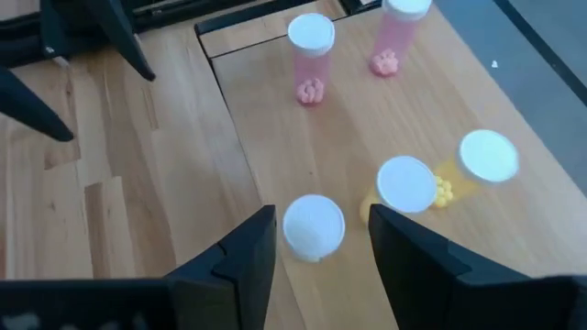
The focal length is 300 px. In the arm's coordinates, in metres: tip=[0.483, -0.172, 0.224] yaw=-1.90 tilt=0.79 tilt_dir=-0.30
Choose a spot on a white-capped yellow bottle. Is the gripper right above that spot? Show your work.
White-capped yellow bottle: at (483, 165)
Going straight down, the gripper lands at: (325, 226)
Error right in the image ≈ 0.068 m
Error up in the image ≈ 0.025 m
Image right, in the arm's axes = (cos(yaw), sin(yaw)) = (cos(-1.90), sin(-1.90)) = (-0.323, -0.946)
Image up, in the arm's axes = (-sin(yaw), cos(yaw)) = (0.946, -0.323)
Move = error right × image right + error up × image up = 0.068 × (-0.323, -0.946) + 0.025 × (0.946, -0.323) = (0.002, -0.072) m
Goal = tip + move = (0.483, -0.172) + (0.002, -0.072) = (0.485, -0.244) m
Distance to move = √(0.002² + (-0.072)²) = 0.072 m
Lined up (within 0.02 m)? 0.072 ≥ 0.02, so no
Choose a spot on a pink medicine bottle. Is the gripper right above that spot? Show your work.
Pink medicine bottle: at (310, 28)
Going straight down, the gripper lands at: (325, 226)
Error right in the image ≈ -0.006 m
Error up in the image ≈ 0.110 m
Image right, in the arm's axes = (cos(yaw), sin(yaw)) = (cos(-1.90), sin(-1.90)) = (-0.323, -0.946)
Image up, in the arm's axes = (-sin(yaw), cos(yaw)) = (0.946, -0.323)
Move = error right × image right + error up × image up = -0.006 × (-0.323, -0.946) + 0.110 × (0.946, -0.323) = (0.106, -0.030) m
Goal = tip + move = (0.483, -0.172) + (0.106, -0.030) = (0.589, -0.202) m
Distance to move = √(0.106² + (-0.030)²) = 0.110 m
Lined up (within 0.02 m)? 0.110 ≥ 0.02, so no
